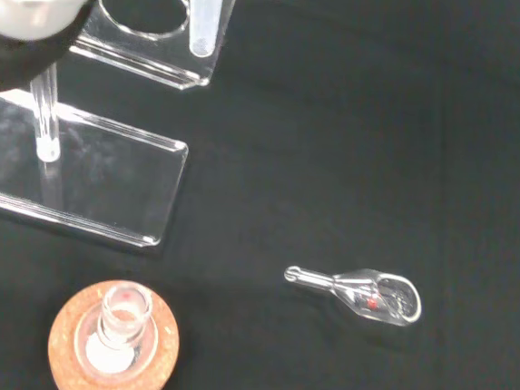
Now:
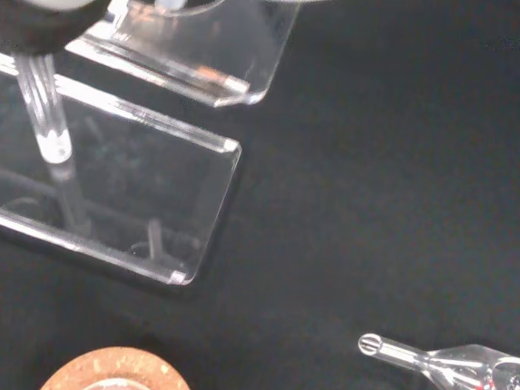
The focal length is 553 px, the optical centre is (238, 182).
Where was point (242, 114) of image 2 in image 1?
[186, 123]
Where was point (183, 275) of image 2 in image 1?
[152, 238]
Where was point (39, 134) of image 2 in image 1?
[38, 139]
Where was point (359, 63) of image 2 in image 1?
[269, 83]
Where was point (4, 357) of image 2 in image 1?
[24, 302]
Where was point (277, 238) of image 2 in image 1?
[219, 208]
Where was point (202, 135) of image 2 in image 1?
[158, 139]
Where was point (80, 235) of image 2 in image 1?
[70, 214]
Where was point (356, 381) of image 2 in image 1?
[284, 302]
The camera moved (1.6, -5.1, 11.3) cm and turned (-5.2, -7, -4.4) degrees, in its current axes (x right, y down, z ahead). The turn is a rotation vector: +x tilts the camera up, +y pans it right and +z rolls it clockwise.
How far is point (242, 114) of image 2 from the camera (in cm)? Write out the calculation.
Match in image 1: (186, 123)
Lens distortion: small
With the camera's turn undone = (186, 123) rotated by (5.2, 7, 4.4) degrees = (260, 71)
Parallax in y = 71 − 114 = -43 px
Pixels from centre = 71 − 182 = -111 px
Depth = (focal length × move down − pixels from centre × move ahead) / parallax = (553 × (-5.1) − (-111) × 11.3) / (-43) = (-2820.3 − (-1254.3)) / (-43) = -1566 / (-43) = 36.4 cm
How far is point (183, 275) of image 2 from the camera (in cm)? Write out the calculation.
Match in image 1: (152, 238)
Lens distortion: small
With the camera's turn undone = (152, 238) rotated by (5.2, 7, 4.4) degrees = (218, 183)
Parallax in y = 183 − 275 = -92 px
Pixels from centre = 183 − 182 = 1 px
Depth = (focal length × move down − pixels from centre × move ahead) / parallax = (553 × (-5.1) − 1 × 11.3) / (-92) = (-2820.3 − 11.3) / (-92) = -2831.6 / (-92) = 30.8 cm
